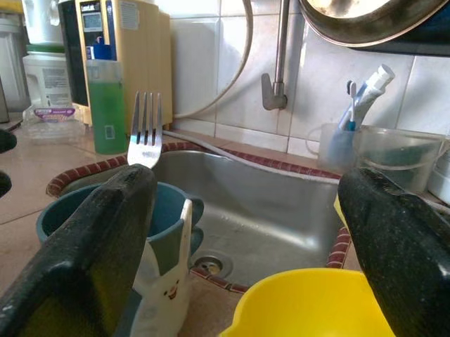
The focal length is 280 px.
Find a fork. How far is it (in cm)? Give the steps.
Pixel: (145, 142)
Opposite edges: (132, 127), (161, 131)
Size in pixels = √((161 - 132)² + (131 - 127)²) = 29 px
Physical size ≈ 2.2 cm
Depth = focal length · physical size / size in pixels = 280 · 2.2 / 29 = 21.2 cm
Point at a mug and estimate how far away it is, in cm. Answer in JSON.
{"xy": [155, 312], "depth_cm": 15.4}
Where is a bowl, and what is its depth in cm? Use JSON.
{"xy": [316, 291], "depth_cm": 17.0}
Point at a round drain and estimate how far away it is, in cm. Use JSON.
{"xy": [211, 261], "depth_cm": 51.6}
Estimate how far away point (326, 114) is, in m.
0.561
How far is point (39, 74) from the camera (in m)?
0.738
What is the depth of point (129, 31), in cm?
56.7
